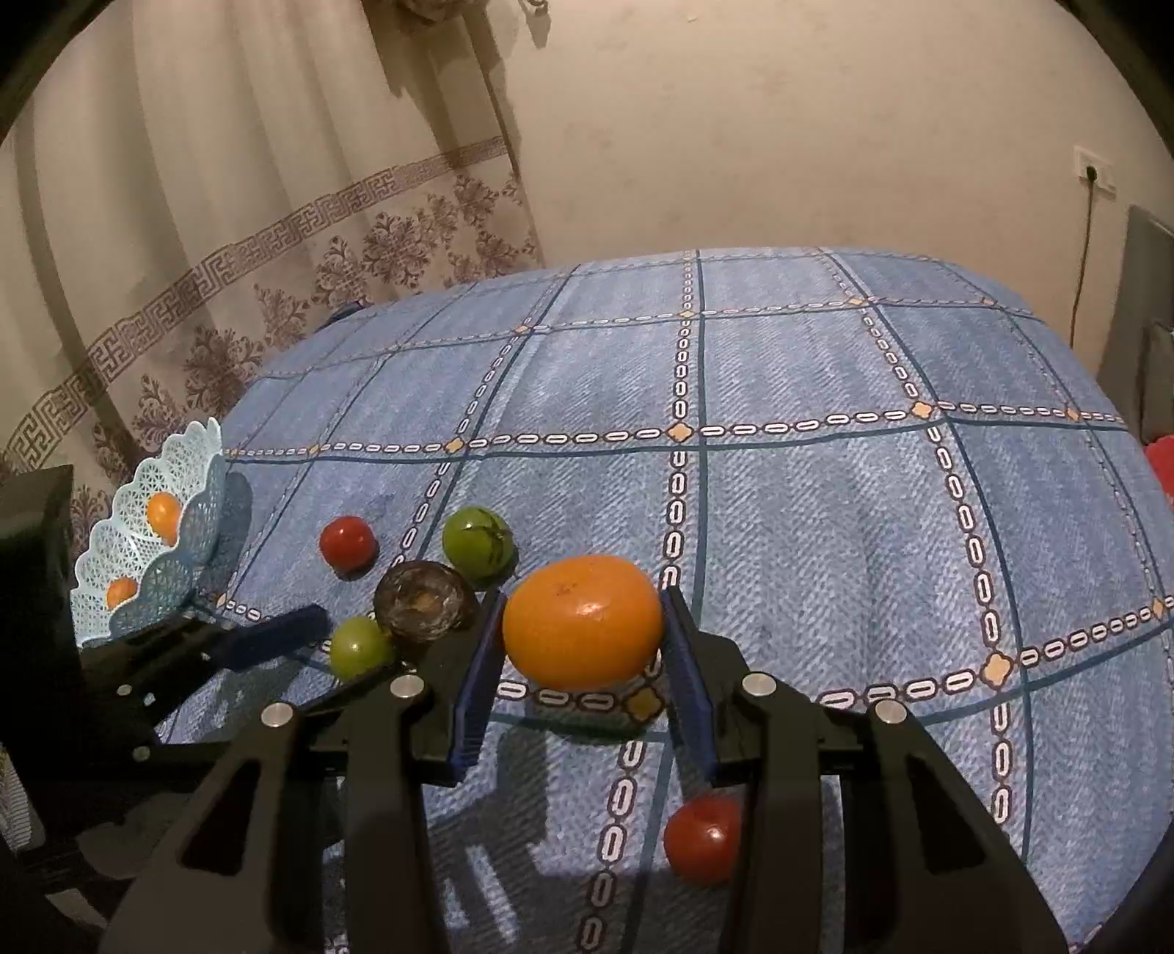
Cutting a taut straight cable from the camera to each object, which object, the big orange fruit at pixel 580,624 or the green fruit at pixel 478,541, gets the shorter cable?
The big orange fruit
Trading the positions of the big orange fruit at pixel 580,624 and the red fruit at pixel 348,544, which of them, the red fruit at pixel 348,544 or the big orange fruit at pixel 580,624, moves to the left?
The big orange fruit
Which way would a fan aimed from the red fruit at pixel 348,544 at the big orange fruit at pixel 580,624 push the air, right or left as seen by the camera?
Right
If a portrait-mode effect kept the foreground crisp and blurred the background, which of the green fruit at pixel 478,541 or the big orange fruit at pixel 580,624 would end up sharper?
The big orange fruit
